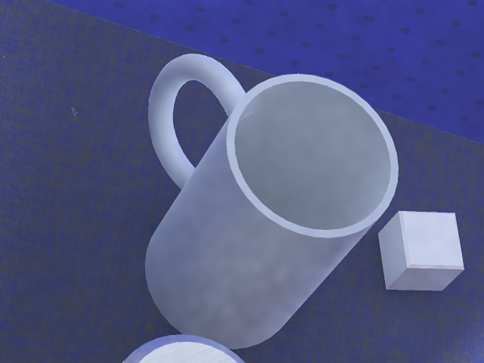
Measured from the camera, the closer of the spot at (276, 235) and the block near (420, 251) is the spot at (276, 235).
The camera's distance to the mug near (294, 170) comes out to 725 mm.
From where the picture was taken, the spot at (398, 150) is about 805 mm away.
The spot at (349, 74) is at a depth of 1411 mm.
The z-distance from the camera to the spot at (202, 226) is 677 mm.
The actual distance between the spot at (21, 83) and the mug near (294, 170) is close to 124 mm.
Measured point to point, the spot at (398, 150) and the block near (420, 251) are 65 mm apart.
